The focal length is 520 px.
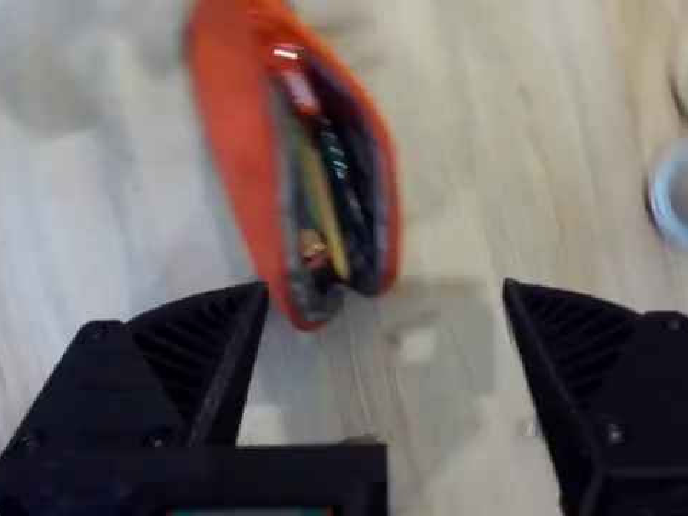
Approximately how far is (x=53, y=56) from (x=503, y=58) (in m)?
0.313

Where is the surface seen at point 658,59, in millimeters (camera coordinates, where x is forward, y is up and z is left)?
(392, 155, -246)

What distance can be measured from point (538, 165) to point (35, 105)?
35.2cm

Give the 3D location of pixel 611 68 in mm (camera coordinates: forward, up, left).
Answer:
(388, 146, -206)

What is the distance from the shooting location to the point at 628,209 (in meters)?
0.388

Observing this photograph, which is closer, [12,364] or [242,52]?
[242,52]

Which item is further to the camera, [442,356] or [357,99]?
[442,356]

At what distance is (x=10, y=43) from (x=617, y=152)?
43.4 cm

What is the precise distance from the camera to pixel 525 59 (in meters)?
0.384

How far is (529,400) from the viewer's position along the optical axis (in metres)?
0.380

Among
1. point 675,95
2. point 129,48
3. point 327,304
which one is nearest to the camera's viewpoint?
point 327,304

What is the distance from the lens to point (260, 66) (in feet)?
0.913

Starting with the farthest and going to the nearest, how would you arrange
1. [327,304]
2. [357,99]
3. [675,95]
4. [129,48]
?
[675,95], [129,48], [327,304], [357,99]

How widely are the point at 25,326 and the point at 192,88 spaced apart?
0.193 metres

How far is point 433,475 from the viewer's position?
0.375 m

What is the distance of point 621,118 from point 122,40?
1.200 feet

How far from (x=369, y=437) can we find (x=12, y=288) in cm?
25.8

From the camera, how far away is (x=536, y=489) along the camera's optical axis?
38.0cm

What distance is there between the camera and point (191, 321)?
0.161 metres

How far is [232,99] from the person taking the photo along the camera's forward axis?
29.3cm

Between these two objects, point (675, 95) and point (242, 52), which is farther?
point (675, 95)

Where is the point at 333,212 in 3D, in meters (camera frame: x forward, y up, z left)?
(0.334, 0.029, 0.006)

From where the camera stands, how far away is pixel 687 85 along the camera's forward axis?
15.15 inches
